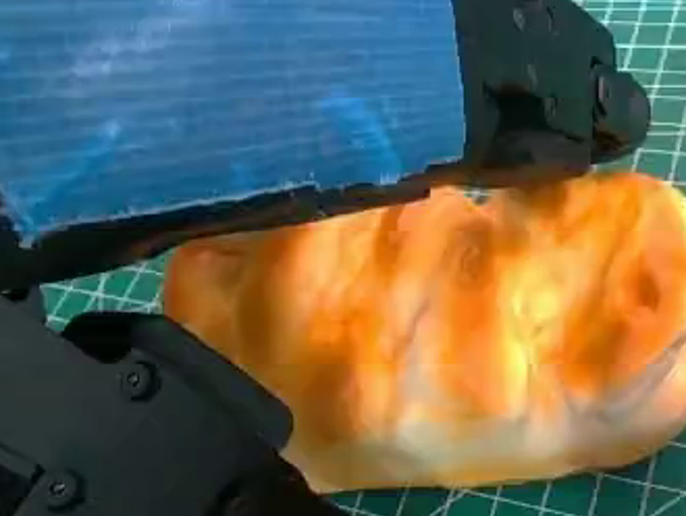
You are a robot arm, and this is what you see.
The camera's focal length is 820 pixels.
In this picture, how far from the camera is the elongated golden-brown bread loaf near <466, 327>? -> 0.140m.
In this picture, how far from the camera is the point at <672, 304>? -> 0.130m.
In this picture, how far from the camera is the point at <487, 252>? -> 0.146m.
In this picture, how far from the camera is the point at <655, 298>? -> 0.132m.
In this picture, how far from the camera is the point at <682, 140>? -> 0.198m.
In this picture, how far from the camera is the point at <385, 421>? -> 0.144m.
